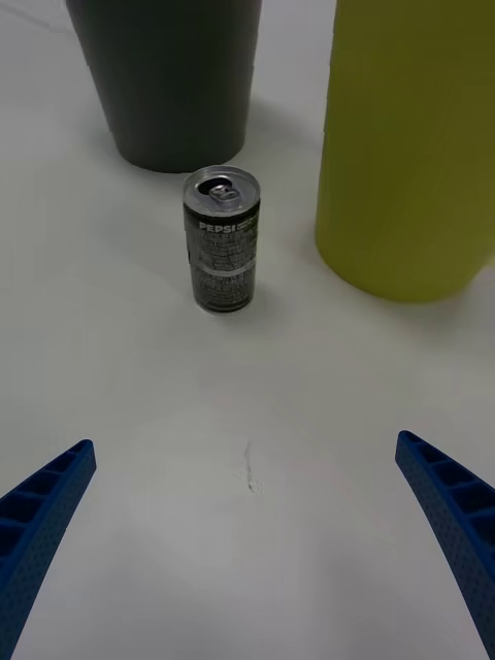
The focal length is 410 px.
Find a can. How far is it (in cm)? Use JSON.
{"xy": [221, 217], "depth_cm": 25.3}
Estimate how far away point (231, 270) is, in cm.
29.2
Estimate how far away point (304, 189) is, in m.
0.43
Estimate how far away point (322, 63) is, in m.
0.61
